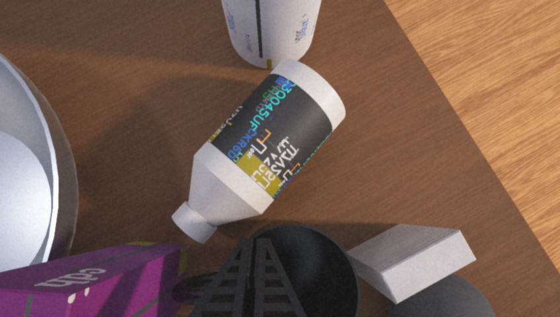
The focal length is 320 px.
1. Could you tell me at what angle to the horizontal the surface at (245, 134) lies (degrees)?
16
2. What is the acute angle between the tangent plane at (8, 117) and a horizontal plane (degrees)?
36
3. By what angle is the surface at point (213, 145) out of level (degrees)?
42
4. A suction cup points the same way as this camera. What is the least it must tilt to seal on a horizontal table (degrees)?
9
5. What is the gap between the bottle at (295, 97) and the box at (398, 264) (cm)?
7.0
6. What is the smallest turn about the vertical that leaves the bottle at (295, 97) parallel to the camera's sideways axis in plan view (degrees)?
49
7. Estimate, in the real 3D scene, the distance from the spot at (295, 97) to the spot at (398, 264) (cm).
11.7
